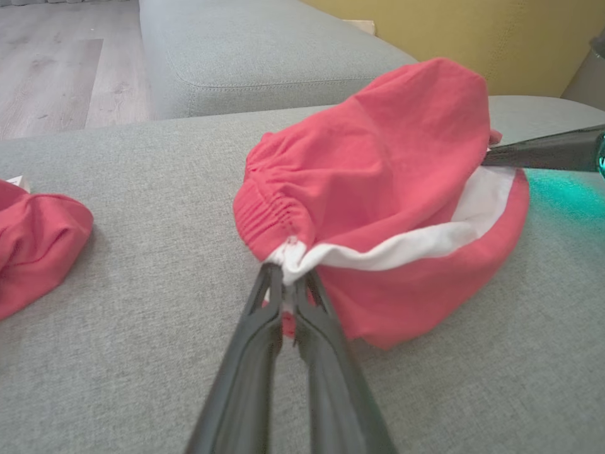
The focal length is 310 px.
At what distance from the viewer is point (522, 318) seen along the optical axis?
0.168 metres

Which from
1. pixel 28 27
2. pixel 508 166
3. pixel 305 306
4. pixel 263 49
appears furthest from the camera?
pixel 28 27

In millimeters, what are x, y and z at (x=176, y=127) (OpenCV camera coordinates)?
(-127, -100, 308)

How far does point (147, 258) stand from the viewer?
6.57 inches

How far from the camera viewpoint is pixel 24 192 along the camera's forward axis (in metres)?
0.162

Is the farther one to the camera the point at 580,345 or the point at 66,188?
the point at 66,188

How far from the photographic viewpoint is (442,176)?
17.1 cm

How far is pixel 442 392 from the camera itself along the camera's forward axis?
0.446ft

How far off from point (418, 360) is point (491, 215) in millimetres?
110

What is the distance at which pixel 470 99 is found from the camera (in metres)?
0.200

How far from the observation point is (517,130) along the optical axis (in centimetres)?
35.4

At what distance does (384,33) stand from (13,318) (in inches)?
38.85

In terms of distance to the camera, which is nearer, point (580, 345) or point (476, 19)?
point (580, 345)

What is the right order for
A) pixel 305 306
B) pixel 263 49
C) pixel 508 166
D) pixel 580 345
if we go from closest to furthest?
pixel 305 306, pixel 580 345, pixel 508 166, pixel 263 49

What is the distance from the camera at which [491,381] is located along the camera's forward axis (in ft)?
0.468

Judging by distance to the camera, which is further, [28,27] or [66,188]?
[28,27]

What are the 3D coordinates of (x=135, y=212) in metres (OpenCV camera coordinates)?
(-0.108, -0.010, 0.193)

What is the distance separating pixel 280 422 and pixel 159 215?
5.53 inches

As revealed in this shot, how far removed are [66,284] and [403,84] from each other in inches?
8.41

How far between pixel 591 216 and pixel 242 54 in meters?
0.540

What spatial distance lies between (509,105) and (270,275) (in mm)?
494

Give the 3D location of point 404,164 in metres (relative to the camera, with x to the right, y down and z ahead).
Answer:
(0.054, -0.033, 0.169)

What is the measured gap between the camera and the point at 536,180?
268 mm
